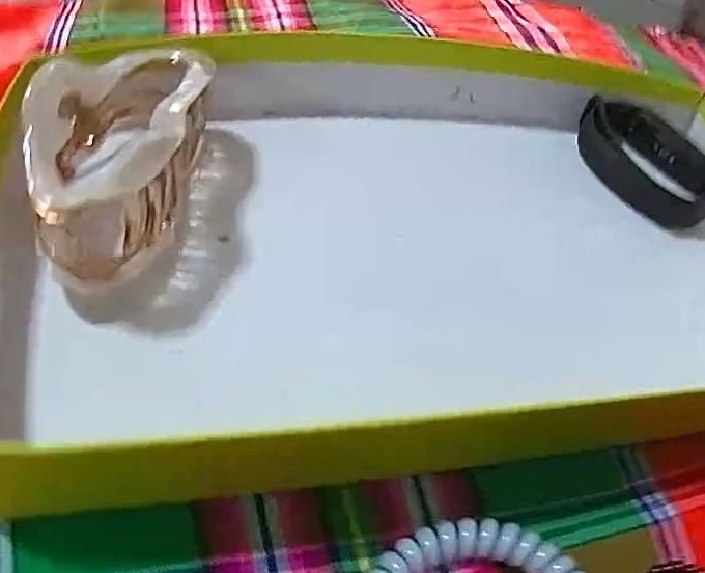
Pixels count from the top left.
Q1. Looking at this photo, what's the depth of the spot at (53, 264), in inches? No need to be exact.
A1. About 6 inches

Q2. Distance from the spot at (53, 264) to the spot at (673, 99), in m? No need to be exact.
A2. About 0.25 metres

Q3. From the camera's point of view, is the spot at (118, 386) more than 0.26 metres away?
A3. No

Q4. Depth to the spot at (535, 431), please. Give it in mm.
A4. About 132 millimetres

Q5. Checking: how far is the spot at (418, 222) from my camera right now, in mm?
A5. About 199 millimetres

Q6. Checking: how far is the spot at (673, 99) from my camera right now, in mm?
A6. About 255 millimetres

